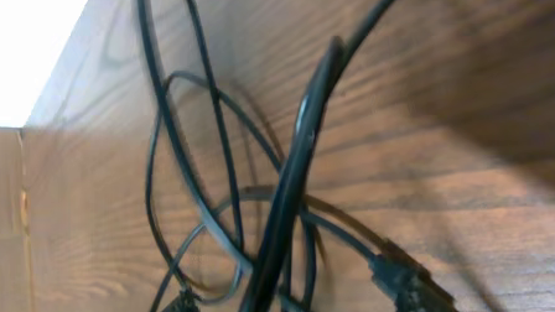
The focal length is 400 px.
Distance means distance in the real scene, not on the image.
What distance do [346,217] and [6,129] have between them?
865 millimetres

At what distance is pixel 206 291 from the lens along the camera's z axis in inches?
11.02

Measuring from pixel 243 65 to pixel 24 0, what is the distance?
382 mm

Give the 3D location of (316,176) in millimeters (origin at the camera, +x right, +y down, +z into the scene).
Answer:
(20, 11, 204)

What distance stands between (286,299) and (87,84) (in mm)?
401

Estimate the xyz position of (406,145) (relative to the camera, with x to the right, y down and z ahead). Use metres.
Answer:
(0.054, -0.004, 0.166)

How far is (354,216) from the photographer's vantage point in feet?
0.60

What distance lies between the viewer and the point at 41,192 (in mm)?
684

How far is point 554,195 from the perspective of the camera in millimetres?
125

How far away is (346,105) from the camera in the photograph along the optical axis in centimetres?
19.0

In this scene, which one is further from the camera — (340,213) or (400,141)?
(340,213)

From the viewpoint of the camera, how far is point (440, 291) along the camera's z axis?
152 mm

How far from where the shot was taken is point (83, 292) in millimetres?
501

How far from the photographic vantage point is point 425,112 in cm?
16.0

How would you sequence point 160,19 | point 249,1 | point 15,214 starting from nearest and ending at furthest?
point 249,1
point 160,19
point 15,214

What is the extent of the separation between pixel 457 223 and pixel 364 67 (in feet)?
0.26

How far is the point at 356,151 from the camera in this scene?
0.607 ft

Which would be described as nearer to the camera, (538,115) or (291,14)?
(538,115)

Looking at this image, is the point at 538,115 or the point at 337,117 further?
the point at 337,117

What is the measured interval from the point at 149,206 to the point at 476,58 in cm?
28.5

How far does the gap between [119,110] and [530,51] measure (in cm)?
37.0

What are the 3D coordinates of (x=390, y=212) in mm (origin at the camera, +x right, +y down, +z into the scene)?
(49, 24, 170)

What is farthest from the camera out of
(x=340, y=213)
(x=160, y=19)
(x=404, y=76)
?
(x=160, y=19)
